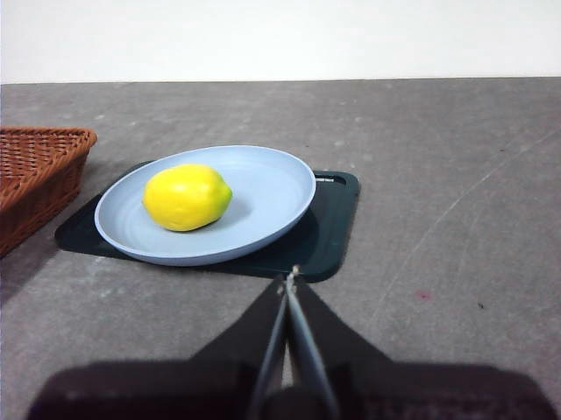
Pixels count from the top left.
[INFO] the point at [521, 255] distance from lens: 31cm
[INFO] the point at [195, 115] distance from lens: 64cm
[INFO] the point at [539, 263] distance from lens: 30cm
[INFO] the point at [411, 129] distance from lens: 53cm
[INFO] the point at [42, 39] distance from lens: 83cm
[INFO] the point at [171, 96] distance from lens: 73cm
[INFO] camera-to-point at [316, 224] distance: 36cm
